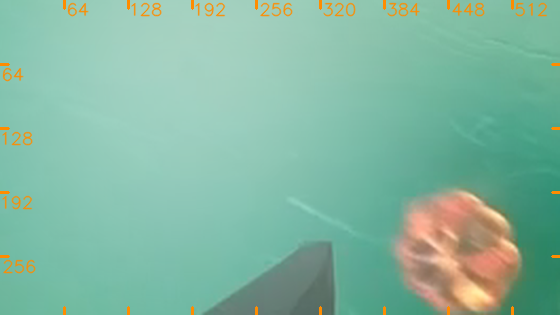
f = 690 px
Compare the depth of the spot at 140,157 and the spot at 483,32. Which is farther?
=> Looks like the spot at 140,157.
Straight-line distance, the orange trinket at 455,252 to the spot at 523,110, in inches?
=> I'd say 1.3 inches.
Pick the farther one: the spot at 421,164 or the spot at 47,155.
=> The farther one is the spot at 47,155.
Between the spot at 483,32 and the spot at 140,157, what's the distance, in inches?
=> approx 3.2 inches
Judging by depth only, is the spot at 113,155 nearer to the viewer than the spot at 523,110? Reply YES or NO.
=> NO
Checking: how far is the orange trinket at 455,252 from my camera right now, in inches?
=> 5.4 inches or so.
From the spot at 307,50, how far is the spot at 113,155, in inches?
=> The distance is about 2.1 inches.
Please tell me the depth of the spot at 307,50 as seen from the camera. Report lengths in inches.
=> The depth is 5.9 inches.
